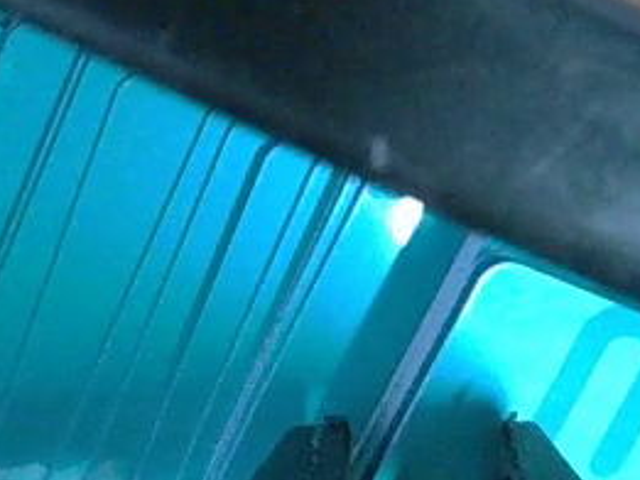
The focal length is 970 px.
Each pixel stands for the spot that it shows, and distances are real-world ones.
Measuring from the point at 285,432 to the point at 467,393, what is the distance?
20mm

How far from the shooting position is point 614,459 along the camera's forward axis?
10.1cm

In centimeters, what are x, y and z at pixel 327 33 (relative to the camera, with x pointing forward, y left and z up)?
(3.4, 0.0, 0.7)

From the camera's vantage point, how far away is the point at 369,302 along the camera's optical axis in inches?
3.97

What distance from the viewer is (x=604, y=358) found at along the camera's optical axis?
9.7 centimetres

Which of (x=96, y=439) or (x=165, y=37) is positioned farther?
(x=96, y=439)

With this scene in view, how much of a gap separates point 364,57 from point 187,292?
0.233ft

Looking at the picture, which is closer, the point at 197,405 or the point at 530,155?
the point at 530,155

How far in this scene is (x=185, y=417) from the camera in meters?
0.105

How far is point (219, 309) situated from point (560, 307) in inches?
1.37

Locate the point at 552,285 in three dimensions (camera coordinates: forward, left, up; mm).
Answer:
(94, -23, -4)

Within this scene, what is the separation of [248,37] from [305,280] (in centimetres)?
6.8

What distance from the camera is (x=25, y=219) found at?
101 millimetres

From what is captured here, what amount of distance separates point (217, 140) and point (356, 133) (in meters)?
0.066

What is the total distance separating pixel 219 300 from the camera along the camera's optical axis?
102 millimetres

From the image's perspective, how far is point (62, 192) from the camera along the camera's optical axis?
100 mm

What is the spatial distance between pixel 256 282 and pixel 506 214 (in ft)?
0.223

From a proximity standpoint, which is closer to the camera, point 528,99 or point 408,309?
point 528,99

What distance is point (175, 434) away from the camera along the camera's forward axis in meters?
0.106

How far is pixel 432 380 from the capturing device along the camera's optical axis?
0.096 metres

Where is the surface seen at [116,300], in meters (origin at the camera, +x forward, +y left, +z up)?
(0.103, 0.021, -0.006)
